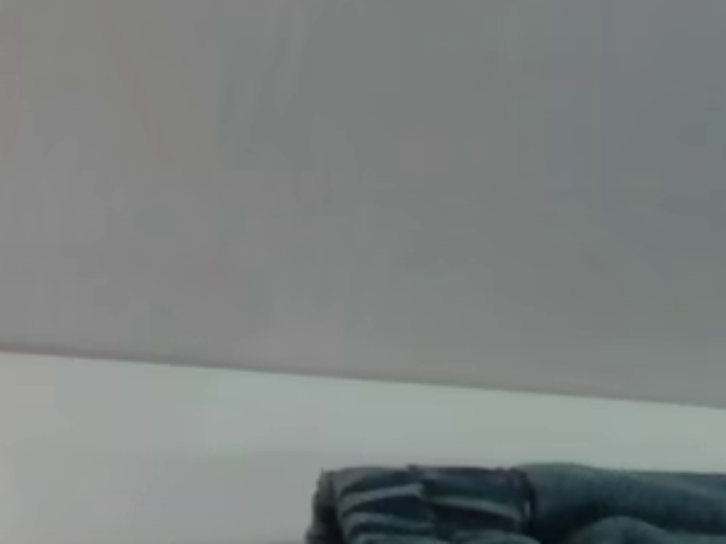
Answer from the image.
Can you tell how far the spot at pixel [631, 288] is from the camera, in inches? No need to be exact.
15 inches.
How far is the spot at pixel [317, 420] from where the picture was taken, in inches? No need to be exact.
14 inches.
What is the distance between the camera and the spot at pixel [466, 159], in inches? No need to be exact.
14 inches.
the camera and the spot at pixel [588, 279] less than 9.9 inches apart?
No.
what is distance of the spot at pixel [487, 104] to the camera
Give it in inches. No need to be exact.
13 inches.
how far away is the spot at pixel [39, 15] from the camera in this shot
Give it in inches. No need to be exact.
12 inches.
